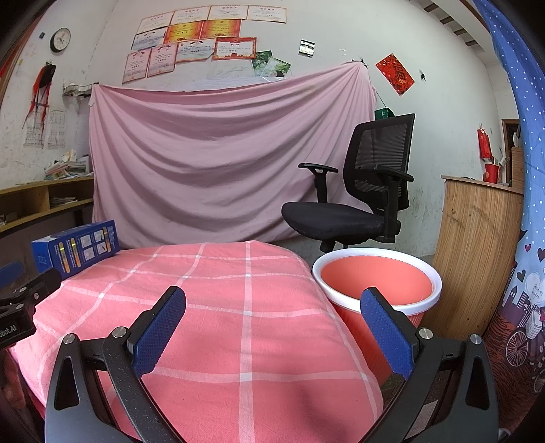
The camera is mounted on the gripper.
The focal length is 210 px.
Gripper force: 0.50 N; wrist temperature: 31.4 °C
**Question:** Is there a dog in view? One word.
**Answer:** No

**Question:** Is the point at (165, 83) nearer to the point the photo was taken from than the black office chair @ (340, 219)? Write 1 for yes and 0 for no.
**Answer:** 0

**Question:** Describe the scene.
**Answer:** A room has a table covered in a pink checked cloth with a blue box on it, and a red basin with a white rim beside it. A black office chair stands behind, in front of a pink cloth hung on the wall below rows of papers. A wooden cabinet and a patterned blue curtain are on the right.

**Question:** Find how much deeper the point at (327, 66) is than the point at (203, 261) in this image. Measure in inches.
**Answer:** 27.1in

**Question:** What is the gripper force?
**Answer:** 0.50 N

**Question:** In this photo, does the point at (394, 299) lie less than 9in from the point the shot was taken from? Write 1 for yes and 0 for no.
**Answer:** 0

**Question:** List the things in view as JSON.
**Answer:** ["office chair", "basin", "table with checked cloth", "blue box", "hanging pink cloth", "wall clock", "papers on wall", "wooden cabinet", "shelf", "patterned blue curtain", "red wall decoration", "gripper fingers"]

